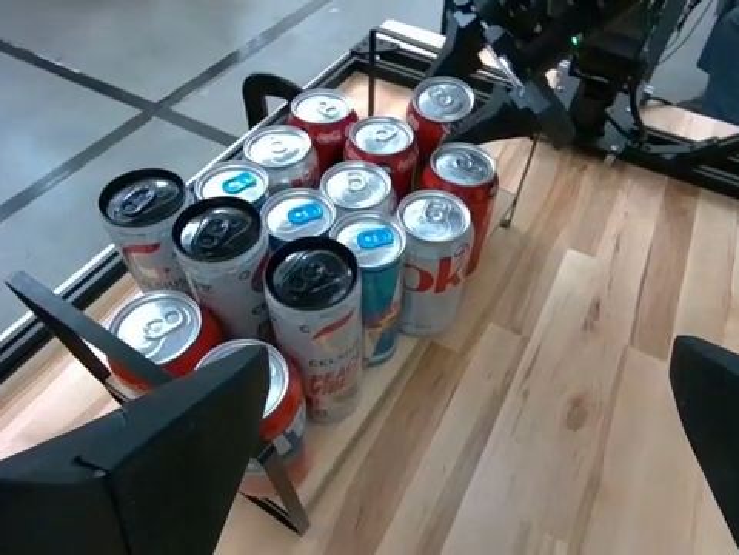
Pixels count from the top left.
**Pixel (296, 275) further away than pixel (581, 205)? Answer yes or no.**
No.

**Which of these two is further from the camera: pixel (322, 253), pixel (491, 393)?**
Pixel (491, 393).

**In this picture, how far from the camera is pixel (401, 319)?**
42.4 cm.

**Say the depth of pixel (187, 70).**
244.6 cm.

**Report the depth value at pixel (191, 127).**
215.8 cm.

